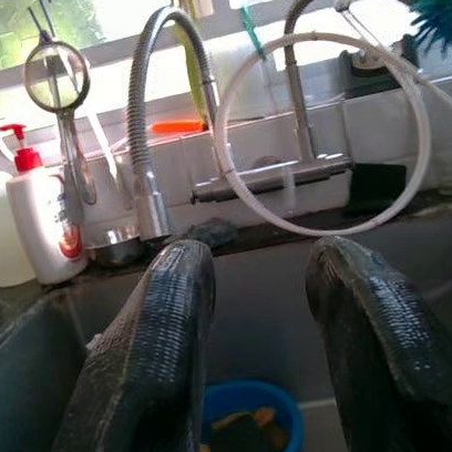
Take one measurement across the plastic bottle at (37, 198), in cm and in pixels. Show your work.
Actual span ≈ 19.1 cm
Endpoints: (12, 125), (66, 279)
Apparent span = √((66 − 12)² + (279 − 125)²) = 163 px
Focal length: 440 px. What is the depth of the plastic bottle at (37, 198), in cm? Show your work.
Distance from the camera = focal length × actual span ÷ apparent span = 440 × 19.1 ÷ 163 = 51.6 cm
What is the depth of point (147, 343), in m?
0.062
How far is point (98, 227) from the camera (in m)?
0.562
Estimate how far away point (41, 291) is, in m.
0.512
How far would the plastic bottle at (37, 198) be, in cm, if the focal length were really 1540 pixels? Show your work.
Distance from the camera = focal length × actual span ÷ apparent span = 1540 × 19.1 ÷ 163 = 180.5 cm
